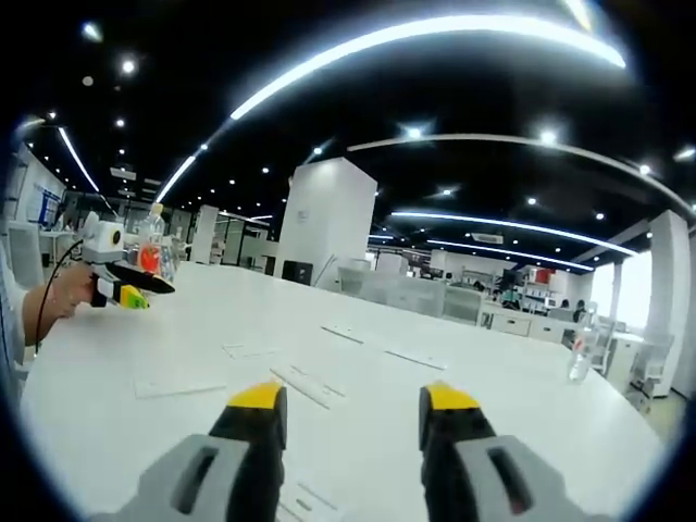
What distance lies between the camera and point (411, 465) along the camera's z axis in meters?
0.138

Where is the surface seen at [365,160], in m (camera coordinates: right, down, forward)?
(0.258, -1.956, 3.430)

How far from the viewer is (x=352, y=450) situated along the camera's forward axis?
6.09 inches

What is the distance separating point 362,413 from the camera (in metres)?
0.216

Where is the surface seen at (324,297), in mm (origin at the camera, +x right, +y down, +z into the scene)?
(-120, 87, 1066)

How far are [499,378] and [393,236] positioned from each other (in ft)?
16.267

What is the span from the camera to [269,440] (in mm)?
63

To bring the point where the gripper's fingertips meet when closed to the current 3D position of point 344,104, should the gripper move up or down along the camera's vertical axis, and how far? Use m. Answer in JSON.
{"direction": "up", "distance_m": 2.088}

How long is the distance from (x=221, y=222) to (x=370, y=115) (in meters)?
4.915

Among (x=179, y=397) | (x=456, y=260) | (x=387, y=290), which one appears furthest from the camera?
(x=456, y=260)

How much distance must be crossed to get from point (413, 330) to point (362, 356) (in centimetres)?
33.1

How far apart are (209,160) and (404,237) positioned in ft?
14.931

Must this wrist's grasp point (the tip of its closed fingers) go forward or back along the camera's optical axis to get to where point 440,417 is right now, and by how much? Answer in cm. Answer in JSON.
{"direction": "back", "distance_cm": 5.3}

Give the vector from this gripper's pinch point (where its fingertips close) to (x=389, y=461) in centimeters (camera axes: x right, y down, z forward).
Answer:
(2.1, 9.6, 1.6)

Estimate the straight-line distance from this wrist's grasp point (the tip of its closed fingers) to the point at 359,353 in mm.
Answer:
292

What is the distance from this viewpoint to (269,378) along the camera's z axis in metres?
0.252

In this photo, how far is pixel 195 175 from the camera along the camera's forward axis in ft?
13.241

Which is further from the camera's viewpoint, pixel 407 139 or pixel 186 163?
pixel 186 163

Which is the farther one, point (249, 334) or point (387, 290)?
point (387, 290)

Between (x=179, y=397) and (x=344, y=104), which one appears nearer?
(x=179, y=397)

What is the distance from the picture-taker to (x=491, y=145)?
2.196 m

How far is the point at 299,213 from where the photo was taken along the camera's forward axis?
321.5 cm

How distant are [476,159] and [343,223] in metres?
2.214

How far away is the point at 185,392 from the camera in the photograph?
16.8 cm

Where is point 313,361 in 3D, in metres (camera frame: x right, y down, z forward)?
(-0.056, 0.128, 0.336)

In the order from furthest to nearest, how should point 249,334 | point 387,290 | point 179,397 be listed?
point 387,290 → point 249,334 → point 179,397

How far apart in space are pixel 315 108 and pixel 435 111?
141.4 centimetres
